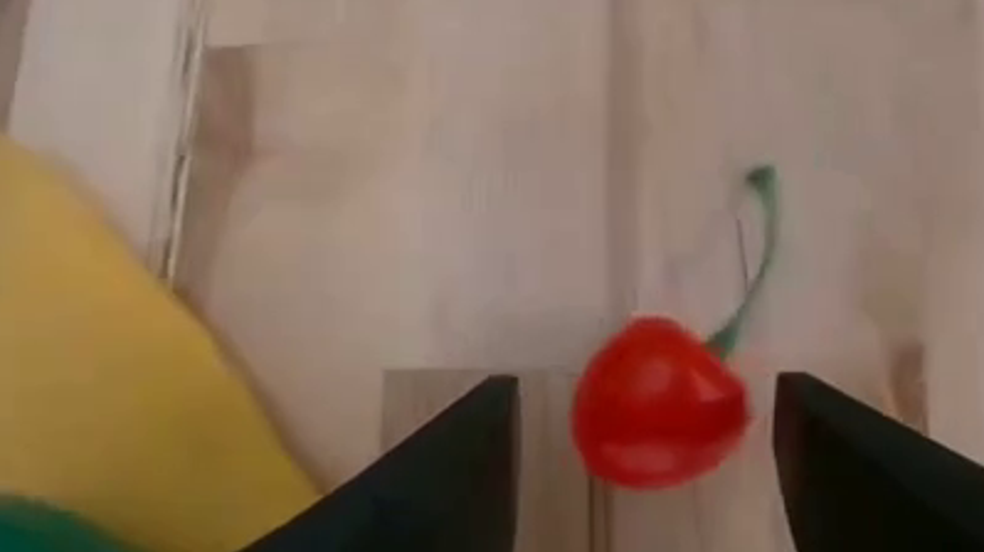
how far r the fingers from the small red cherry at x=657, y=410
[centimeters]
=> 0.6 centimetres
